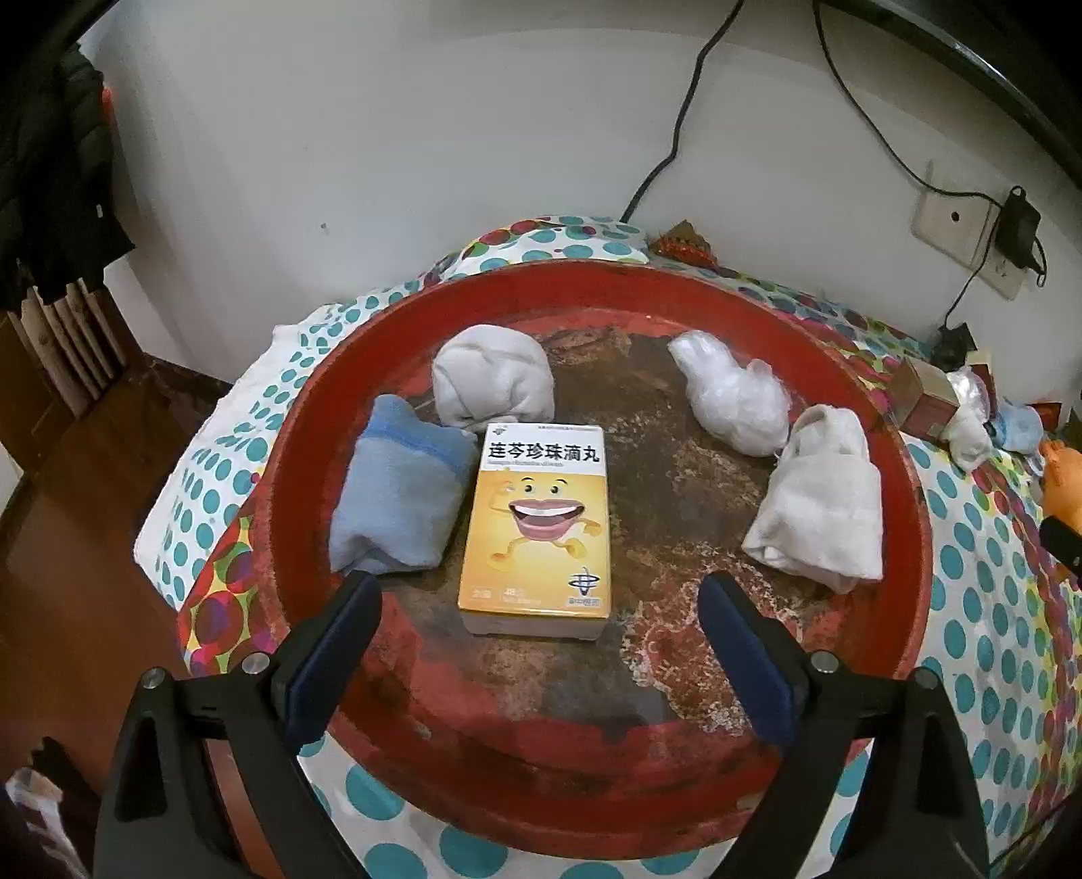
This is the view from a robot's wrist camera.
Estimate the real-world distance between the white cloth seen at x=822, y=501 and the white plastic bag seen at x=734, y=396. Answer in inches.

2.8 in

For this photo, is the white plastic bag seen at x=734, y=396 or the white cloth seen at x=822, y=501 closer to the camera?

the white cloth

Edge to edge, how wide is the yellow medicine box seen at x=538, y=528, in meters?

0.051 m

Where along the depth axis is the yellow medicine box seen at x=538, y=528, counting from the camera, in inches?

5.9 in

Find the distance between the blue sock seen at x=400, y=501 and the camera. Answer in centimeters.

14.9 cm

